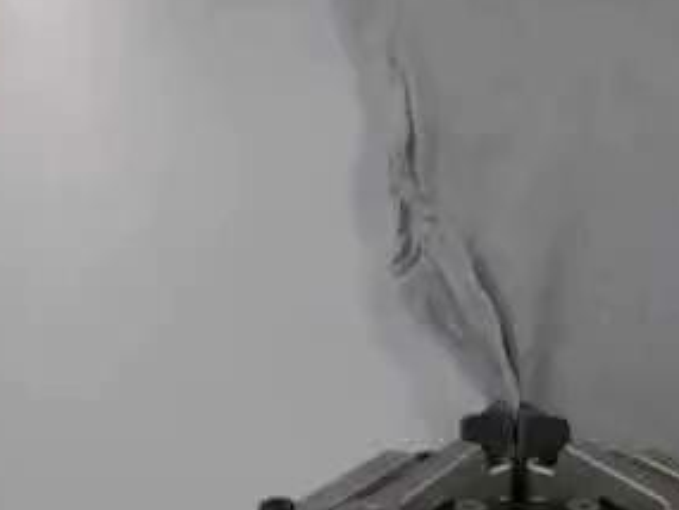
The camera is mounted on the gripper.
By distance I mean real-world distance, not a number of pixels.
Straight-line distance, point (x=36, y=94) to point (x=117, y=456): 19.2cm.
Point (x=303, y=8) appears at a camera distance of 42.7cm.
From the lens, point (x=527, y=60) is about 39.3cm away.
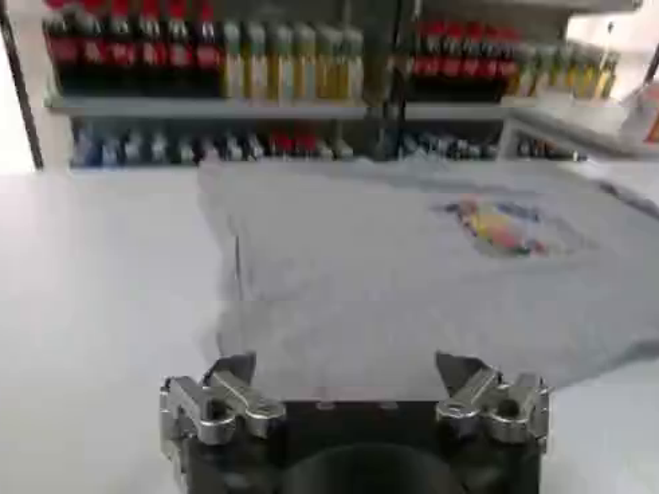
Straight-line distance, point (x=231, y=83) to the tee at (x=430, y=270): 104.2cm.
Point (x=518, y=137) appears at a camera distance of 136.8cm.
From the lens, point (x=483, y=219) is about 52.5cm away.
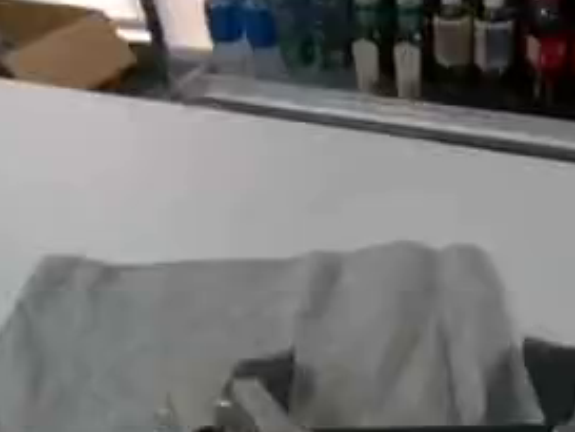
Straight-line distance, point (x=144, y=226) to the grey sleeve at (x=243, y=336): 8.6cm.
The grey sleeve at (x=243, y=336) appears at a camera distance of 24.9cm.
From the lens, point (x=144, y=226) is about 31.2cm away.
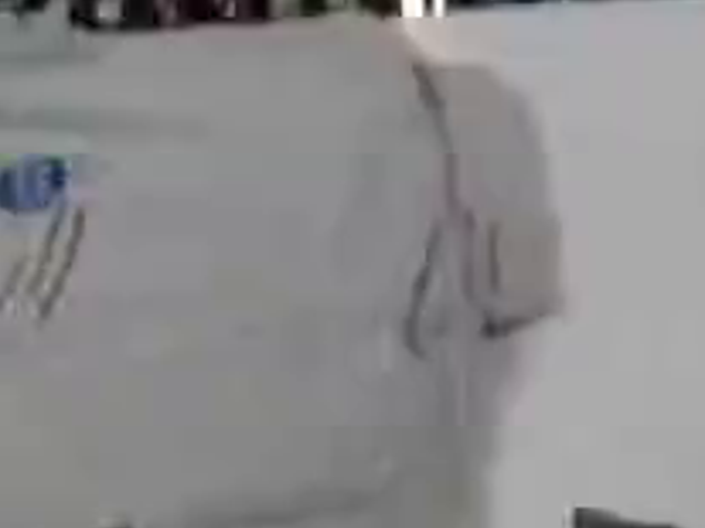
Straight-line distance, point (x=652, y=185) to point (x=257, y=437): 19.4cm.
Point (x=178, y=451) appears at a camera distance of 32.7cm.
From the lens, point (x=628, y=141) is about 46.6cm away.
